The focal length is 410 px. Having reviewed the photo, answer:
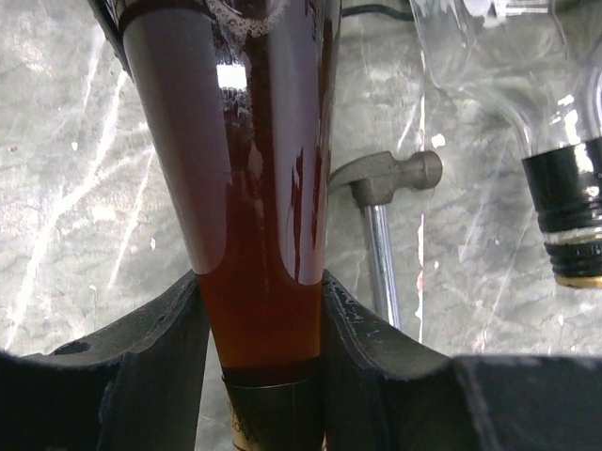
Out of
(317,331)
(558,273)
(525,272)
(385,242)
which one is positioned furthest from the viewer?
(525,272)

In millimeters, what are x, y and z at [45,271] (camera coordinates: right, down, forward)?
(-102, 18, 157)

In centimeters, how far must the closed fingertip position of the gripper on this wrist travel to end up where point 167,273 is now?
4.8

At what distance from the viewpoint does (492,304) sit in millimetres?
211

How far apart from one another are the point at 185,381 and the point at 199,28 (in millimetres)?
83

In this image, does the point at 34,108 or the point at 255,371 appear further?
the point at 34,108

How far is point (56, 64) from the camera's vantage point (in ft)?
0.52

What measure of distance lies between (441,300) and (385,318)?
0.03m

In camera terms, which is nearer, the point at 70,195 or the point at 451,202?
the point at 70,195

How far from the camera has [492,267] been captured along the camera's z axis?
0.691ft

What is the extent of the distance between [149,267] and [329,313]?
3.85 inches

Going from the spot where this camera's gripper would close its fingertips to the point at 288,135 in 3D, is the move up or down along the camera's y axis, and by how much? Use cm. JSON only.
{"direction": "up", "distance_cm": 4.1}

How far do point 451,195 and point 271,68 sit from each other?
0.451ft

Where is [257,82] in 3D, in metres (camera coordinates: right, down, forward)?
(-0.010, -0.034, 0.096)

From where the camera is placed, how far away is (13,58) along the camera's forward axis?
0.15 m

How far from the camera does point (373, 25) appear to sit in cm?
19.3

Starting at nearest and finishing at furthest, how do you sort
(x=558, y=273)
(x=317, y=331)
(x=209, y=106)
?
(x=209, y=106)
(x=317, y=331)
(x=558, y=273)

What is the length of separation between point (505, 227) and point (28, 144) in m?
0.22

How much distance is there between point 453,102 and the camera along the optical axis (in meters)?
0.20

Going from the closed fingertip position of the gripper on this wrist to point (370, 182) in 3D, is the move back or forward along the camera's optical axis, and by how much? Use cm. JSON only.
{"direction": "forward", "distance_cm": 2.8}

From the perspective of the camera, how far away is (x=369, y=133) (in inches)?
7.59

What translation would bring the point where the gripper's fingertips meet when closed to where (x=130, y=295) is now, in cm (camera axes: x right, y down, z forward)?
(-5.8, 1.1, 1.6)

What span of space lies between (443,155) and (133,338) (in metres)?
0.17

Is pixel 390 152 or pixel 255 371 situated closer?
pixel 255 371

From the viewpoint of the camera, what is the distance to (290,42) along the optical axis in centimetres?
9.6

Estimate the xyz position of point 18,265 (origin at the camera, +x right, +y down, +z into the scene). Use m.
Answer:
(-0.112, 0.016, 0.154)

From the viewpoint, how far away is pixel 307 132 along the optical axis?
10.5 centimetres
